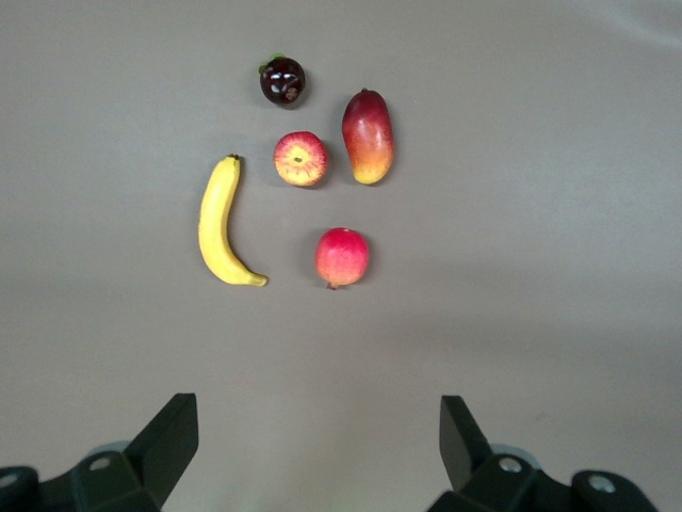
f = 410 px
depth reading for the surface at (650, 30): 0.566 meters
dist the surface at (236, 387) to the surface at (436, 450): 0.334 meters
3D distance between the surface at (418, 268) and the surface at (352, 21): 0.363 meters
the surface at (418, 268) camera depth: 0.618 meters
the surface at (650, 30) to the surface at (114, 99) straight line: 0.763 meters
the surface at (389, 394) distance from viewpoint: 0.646 meters
